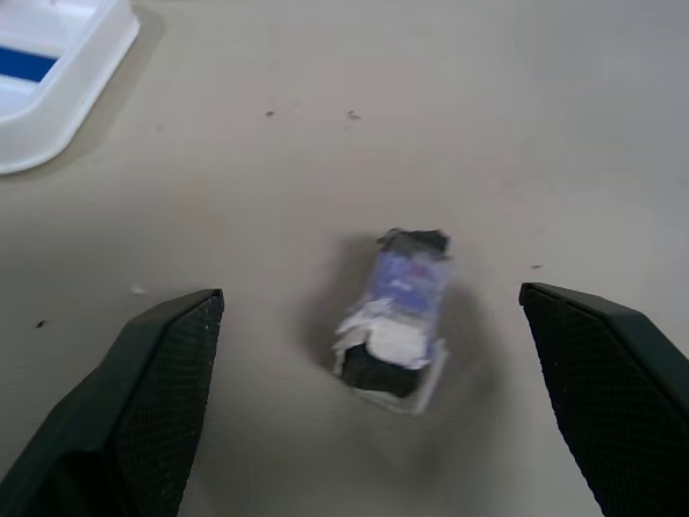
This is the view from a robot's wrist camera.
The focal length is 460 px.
Depth-wise, pixel (94, 86) exceeds the single small dark block seen at (394, 316) by 5 cm.
Looking through the camera, pixel (124, 182) is about 12 cm away.
From the single small dark block seen at (394, 316) to pixel (449, 379) it is 3 cm.
Along the camera's viewing axis, pixel (212, 314) is 9 cm out.
The depth of pixel (439, 458) is 10 cm.
Pixel (478, 428) lies at a distance from pixel (124, 182) of about 11 cm.
